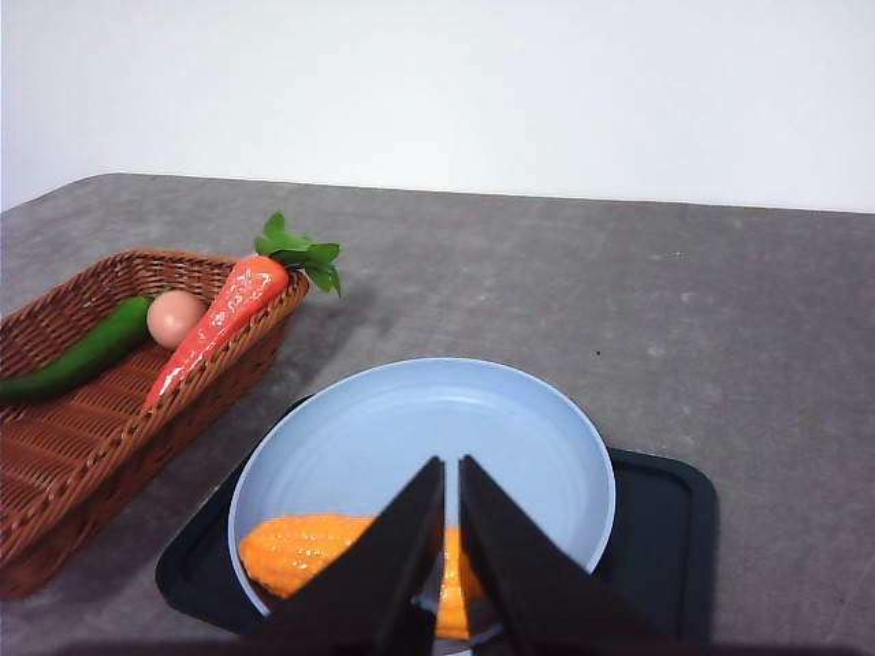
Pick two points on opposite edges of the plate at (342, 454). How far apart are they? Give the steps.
True size ≈ 19.7 cm
Opposite edges: (232, 501), (606, 451)
Apparent size = √((606 - 232)² + (501 - 451)²) = 377 px
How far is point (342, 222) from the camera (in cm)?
69.4
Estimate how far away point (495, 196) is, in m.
0.71
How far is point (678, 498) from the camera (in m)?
0.33
